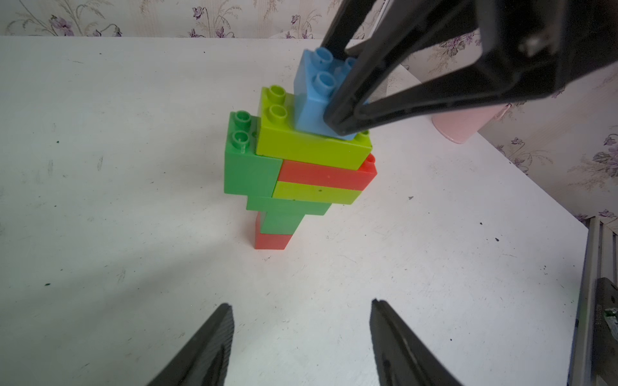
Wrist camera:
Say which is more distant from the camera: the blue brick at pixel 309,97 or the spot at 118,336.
spot at 118,336

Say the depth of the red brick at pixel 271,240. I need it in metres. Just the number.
0.213

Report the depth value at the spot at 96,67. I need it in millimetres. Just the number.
289

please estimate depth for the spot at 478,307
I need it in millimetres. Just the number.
278

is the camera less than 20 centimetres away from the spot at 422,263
no

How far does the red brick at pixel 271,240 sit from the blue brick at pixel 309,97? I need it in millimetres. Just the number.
157

